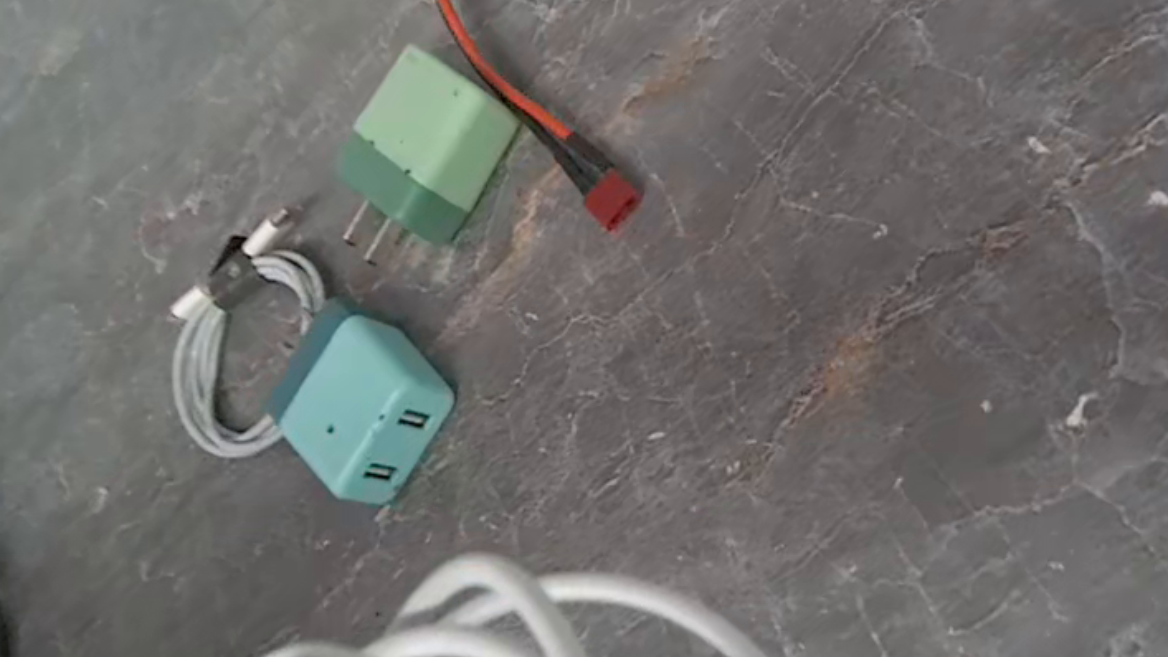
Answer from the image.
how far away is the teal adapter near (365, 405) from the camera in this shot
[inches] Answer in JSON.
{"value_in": 12.5}

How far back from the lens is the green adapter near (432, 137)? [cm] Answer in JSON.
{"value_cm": 33.1}

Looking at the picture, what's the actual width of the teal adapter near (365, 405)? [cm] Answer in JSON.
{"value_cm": 4.9}

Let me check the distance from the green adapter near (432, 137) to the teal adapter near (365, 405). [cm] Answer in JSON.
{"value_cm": 7.6}

